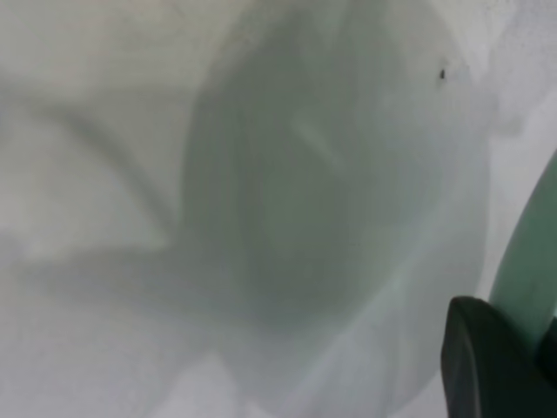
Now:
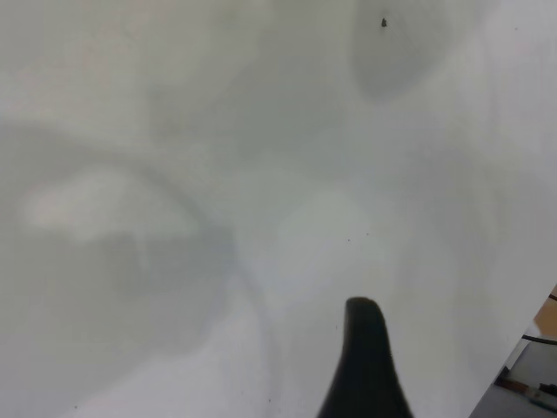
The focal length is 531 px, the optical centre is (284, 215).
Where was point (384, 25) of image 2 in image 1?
[442, 78]
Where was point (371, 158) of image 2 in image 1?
[406, 226]
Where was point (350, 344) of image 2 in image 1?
on the gripper
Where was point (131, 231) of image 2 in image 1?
[128, 289]
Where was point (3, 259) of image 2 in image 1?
out of view
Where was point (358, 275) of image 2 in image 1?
[373, 368]
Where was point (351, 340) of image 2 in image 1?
on the gripper
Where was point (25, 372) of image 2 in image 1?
out of view
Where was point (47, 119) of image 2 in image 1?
[39, 103]
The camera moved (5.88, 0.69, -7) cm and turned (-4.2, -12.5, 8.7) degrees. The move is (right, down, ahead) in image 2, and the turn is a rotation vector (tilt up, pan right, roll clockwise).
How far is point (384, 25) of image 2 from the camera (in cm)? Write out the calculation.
Match in image 1: (442, 78)
Lens distortion: small
Without the rotation = (442, 78) rotated by (4.2, 12.5, -8.7) degrees = (555, -14)
Disparity in x = 555 - 384 = 171 px
Pixels from centre = 555 - 284 = 271 px
Depth = (focal length * move right - pixels from centre * move ahead) / disparity = (531 * 5.88 - 271 * (-7)) / 171 = (3122.28 - (-1897)) / 171 = 5019.28 / 171 = 29.4 cm
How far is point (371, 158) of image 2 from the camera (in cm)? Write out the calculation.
Match in image 1: (406, 226)
Lens distortion: small
Without the rotation = (406, 226) rotated by (4.2, 12.5, -8.7) degrees = (534, 157)
Disparity in x = 534 - 371 = 163 px
Pixels from centre = 534 - 284 = 250 px
Depth = (focal length * move right - pixels from centre * move ahead) / disparity = (531 * 5.88 - 250 * (-7)) / 163 = (3122.28 - (-1750)) / 163 = 4872.28 / 163 = 29.9 cm
